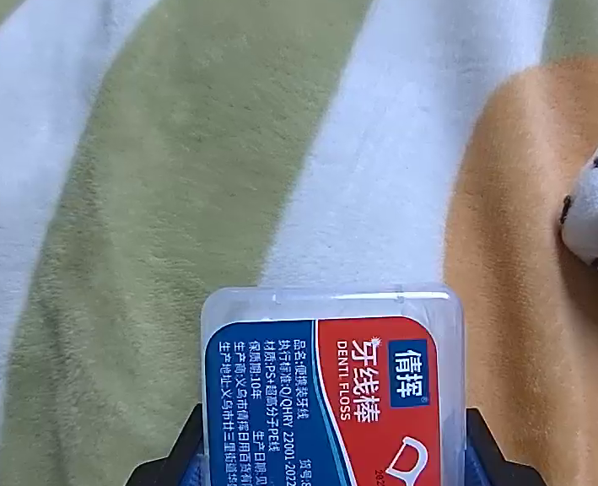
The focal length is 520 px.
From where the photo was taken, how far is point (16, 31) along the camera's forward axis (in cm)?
17.1

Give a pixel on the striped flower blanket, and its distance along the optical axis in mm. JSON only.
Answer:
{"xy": [170, 110], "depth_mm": 154}

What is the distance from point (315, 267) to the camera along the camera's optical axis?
0.140 metres

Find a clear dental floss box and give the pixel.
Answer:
(331, 472)

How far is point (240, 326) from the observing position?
3.75 inches

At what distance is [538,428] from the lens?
4.90 inches

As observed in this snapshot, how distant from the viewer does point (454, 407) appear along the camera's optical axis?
92 mm

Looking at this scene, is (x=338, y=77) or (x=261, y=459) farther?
(x=338, y=77)

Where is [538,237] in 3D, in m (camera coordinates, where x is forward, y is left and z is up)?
(0.140, -0.069, 0.003)

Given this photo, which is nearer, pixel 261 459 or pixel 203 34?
pixel 261 459

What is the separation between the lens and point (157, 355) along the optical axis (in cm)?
13.2

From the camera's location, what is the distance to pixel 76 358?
132mm

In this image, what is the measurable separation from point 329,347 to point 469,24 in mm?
131

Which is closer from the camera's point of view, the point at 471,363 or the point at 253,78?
the point at 471,363

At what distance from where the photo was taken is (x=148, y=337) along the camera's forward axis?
13.3 cm

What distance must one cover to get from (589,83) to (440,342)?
12.7cm

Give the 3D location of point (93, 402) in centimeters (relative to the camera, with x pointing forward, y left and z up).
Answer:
(12.7, 5.6, -4.1)

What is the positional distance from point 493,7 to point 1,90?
0.180m

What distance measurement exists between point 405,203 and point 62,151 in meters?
0.107
